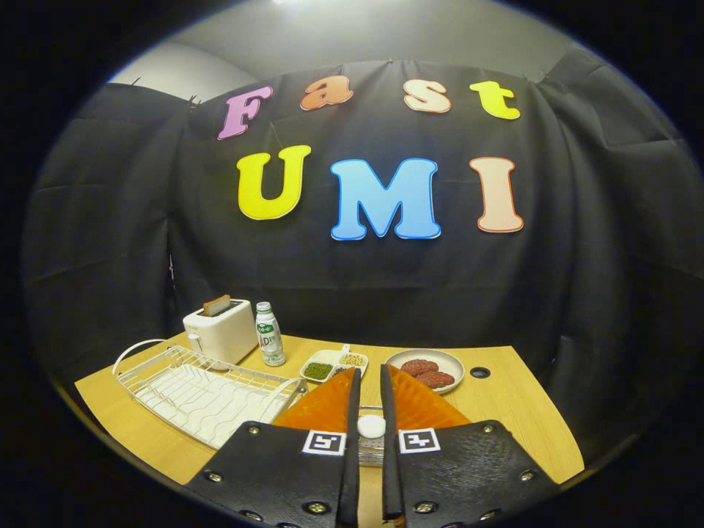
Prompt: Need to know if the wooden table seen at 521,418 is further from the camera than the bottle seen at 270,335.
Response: nope

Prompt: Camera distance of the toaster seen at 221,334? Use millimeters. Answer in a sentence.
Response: The toaster seen at 221,334 lies at roughly 515 millimeters from the camera.

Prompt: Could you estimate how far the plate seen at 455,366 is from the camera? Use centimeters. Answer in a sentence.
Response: The plate seen at 455,366 has a depth from the camera of 50.2 centimeters.

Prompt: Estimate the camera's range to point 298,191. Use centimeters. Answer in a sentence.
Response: In this image, the depth of point 298,191 is roughly 78.3 centimeters.

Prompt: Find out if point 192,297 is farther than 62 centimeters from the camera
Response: yep

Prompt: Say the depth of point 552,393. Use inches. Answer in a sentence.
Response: Point 552,393 appears at a camera distance of 19.6 inches.

